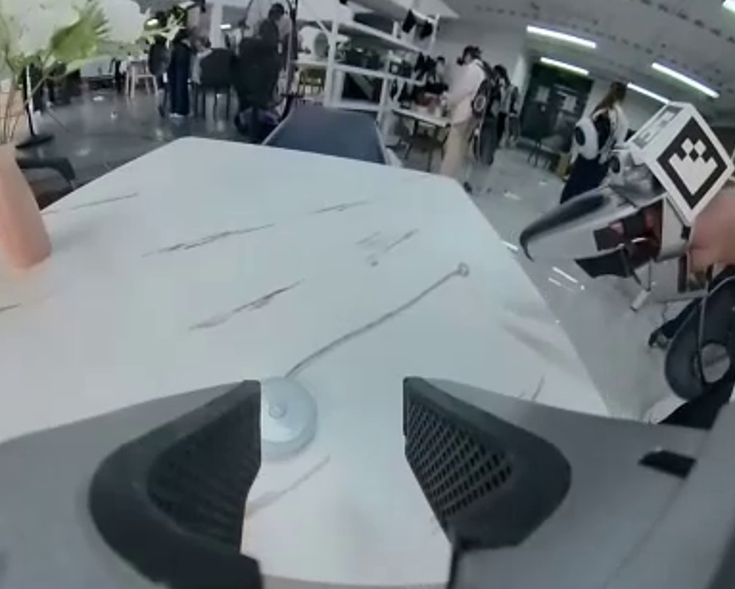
How far off is point (158, 263) from whoever took this picture? Answer in a sentence.
The image puts point (158, 263) at a depth of 25.6 cm.
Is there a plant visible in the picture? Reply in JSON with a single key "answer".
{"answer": "yes"}
how far is it point (411, 313) to point (292, 288)
Answer in a sentence.
The 3D distance between point (411, 313) and point (292, 288) comes to 12.0 cm.
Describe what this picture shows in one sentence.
A gripper's two dark, textured jaws reach over a white marbled table with a pale round object and a thin cord on it, while people stand in a large room behind.
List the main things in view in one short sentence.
There is a white marbled table, a pinkish vase with a green plant, a pale round object with a cord, two gripper jaws, another device with a black-and-white marker, shelves, ceiling lights and several people.
What's the distance to the point at pixel (286, 417) from the camera position? Answer in a sentence.
The point at pixel (286, 417) lies at roughly 18.7 cm from the camera.
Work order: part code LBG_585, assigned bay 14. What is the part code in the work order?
The part code is LBG_585.
Point (244, 127) and the point at pixel (286, 417): distance? Answer in a sentence.
distance from point (244, 127) to the point at pixel (286, 417) is roughly 260.2 cm
